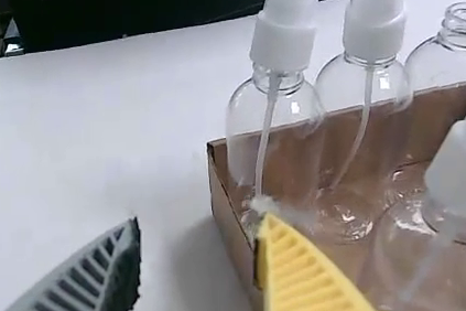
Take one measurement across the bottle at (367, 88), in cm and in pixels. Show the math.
Real size ≈ 4.1 cm
Edge pixels: (317, 88), (411, 89)
Size in the image = √((411 − 317)² + (89 − 88)²) = 94 px
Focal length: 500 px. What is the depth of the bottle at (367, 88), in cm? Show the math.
Distance from the camera = focal length × real size ÷ size in the image = 500 × 4.1 ÷ 94 = 21.8 cm
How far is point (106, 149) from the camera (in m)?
0.338
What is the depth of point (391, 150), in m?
0.245
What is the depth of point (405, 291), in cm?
15.4
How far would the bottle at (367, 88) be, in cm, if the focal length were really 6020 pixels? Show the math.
Distance from the camera = focal length × real size ÷ size in the image = 6020 × 4.1 ÷ 94 = 262.6 cm
